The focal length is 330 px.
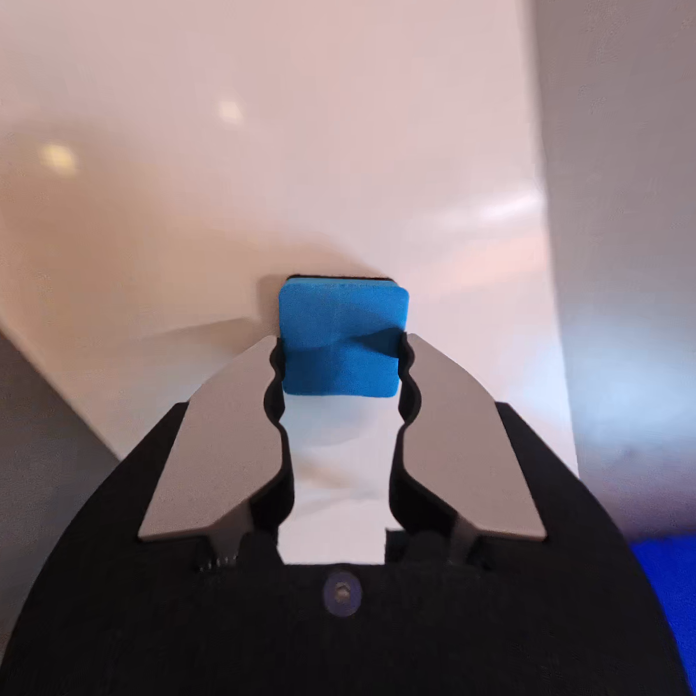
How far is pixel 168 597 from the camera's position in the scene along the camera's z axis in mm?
47

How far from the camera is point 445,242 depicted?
0.143 meters

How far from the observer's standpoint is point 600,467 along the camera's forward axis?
0.200m

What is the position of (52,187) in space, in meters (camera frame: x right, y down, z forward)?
(-0.111, -0.060, 0.125)

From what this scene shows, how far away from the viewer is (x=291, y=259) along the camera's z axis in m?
0.141

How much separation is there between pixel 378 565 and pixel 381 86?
0.145 meters

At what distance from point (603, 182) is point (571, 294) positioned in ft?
0.151

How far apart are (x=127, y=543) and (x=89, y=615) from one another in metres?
0.011

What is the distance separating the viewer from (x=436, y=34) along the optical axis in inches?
4.62

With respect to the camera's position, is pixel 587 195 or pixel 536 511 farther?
pixel 587 195

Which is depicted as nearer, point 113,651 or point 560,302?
point 113,651

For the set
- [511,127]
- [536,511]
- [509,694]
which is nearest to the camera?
[509,694]

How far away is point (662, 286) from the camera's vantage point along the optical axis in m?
0.159

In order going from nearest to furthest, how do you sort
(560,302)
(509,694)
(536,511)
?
(509,694), (536,511), (560,302)

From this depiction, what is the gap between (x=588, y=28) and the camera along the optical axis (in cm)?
12.1

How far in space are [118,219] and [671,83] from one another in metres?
0.215

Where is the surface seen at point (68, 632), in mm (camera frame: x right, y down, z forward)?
(-41, 42, 46)

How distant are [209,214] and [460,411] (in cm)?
11.8

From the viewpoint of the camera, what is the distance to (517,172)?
0.135 metres

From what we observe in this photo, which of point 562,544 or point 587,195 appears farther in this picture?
point 587,195

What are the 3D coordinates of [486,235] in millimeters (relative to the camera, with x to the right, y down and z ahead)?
(59, -47, 144)

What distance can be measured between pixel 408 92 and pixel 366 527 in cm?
22.0

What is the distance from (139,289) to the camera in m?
0.141
